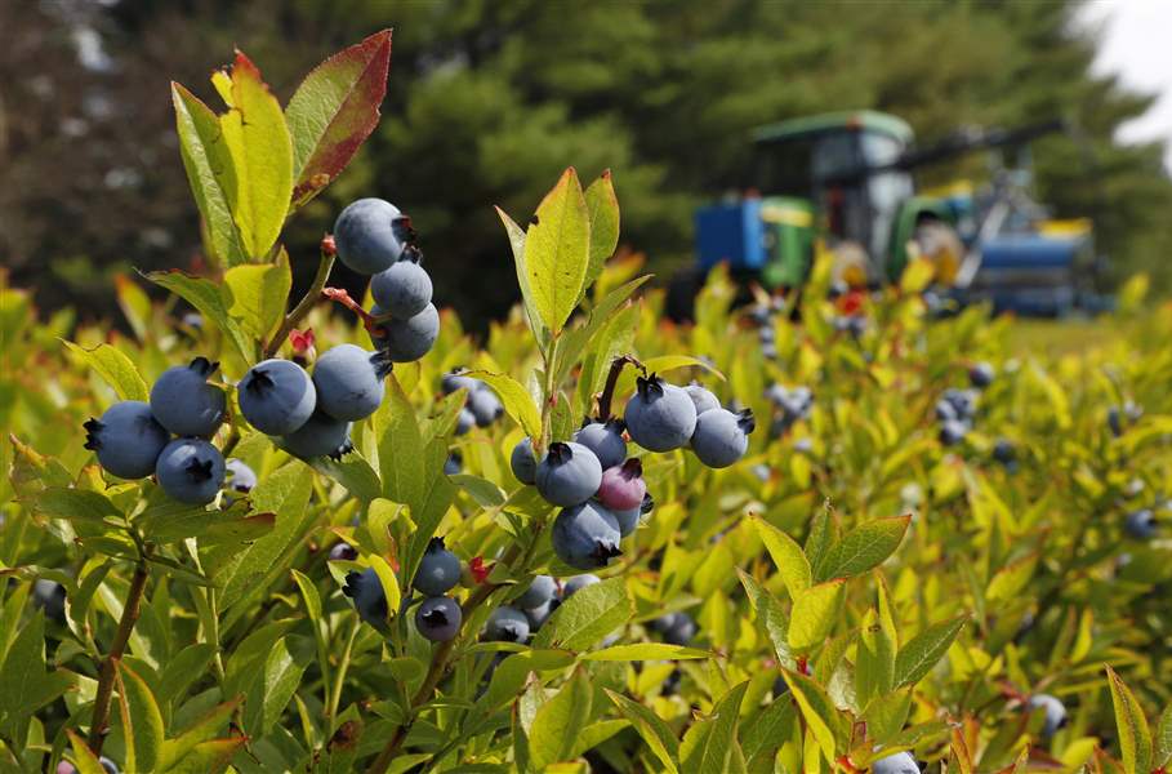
Estimate the distance that separates the blueberry at 126,439 and the reddish leaf at 335,112. A rough figure will do. around 5 cm
Looking at the picture, what's the actual width of the reddish leaf at 335,112? A rough figure will do. around 1 cm
In this picture, how far from the camera is the blueberry at 126,439? A rough figure will do. around 17 cm
The stem at 115,658 is how far from the blueberry cluster at 618,477? A rough figure will do. around 7 cm
What's the depth to the blueberry cluster at 618,477? A rough figure will do. around 18 cm
